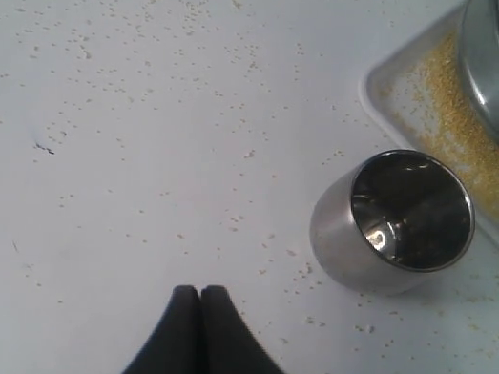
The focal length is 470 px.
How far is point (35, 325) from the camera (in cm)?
29.0
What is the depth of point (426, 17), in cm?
40.4
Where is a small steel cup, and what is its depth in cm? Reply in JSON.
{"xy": [394, 221], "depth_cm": 31.1}
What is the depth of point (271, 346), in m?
0.30
